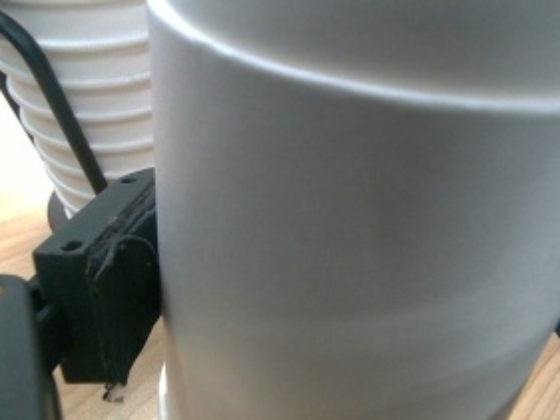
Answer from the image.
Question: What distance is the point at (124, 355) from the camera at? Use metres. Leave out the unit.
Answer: 0.080

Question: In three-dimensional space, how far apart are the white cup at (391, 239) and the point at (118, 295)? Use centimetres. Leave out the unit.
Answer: 5.1

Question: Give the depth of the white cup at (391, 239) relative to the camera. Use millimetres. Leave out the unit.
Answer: 48

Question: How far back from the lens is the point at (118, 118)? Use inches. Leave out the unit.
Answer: 6.8

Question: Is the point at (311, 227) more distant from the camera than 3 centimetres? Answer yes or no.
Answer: Yes.

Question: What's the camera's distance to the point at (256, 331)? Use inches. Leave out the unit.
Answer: 2.4

